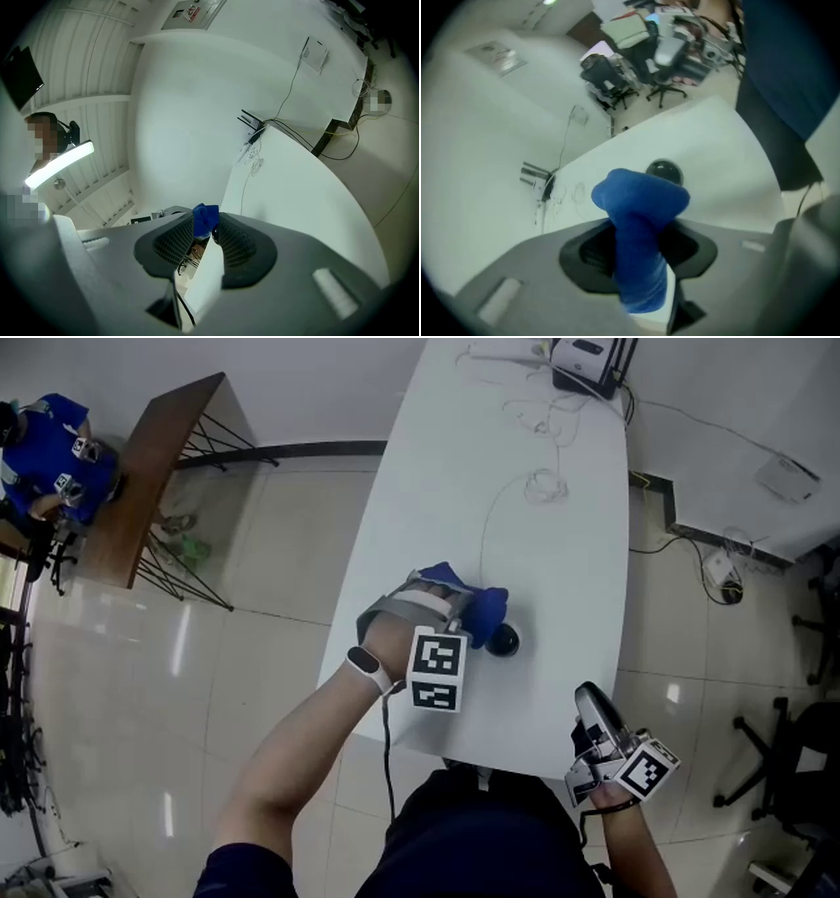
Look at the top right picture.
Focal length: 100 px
Order the point at (571, 209) and the point at (614, 100) by distance to the camera: which is closest? Answer in a sentence. That would be the point at (571, 209).
The point at (578, 97) closer than the point at (675, 133)? No
Is the point at (719, 157) nearer the camera than the point at (627, 127), or is it the reverse? Tell me briefly. Should be the point at (719, 157).
So how far away from us is the point at (627, 98) in this picture? (Unit: millimetres) Tell me briefly. Roughly 1689 mm.
What is the direct line distance between the point at (578, 97) and the point at (627, 127)? (Unit: millimetres) Tell me briefly. Best guess: 784 mm.
